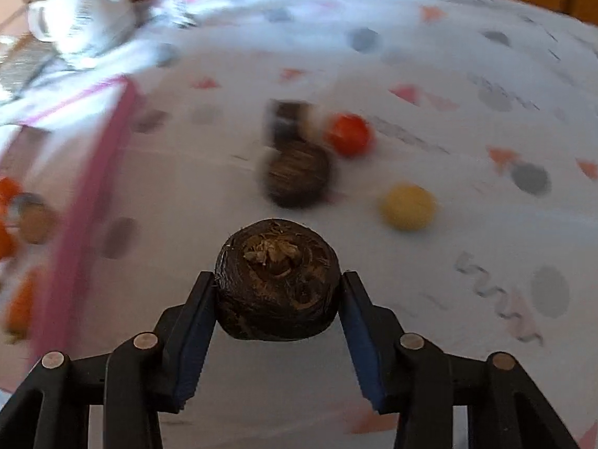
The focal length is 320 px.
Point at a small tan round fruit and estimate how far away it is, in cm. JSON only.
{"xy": [408, 207], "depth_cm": 16.0}
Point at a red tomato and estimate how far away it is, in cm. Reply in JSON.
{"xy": [350, 133], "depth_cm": 19.8}
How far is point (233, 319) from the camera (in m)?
0.10
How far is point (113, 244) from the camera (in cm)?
19.9
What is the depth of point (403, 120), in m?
0.22
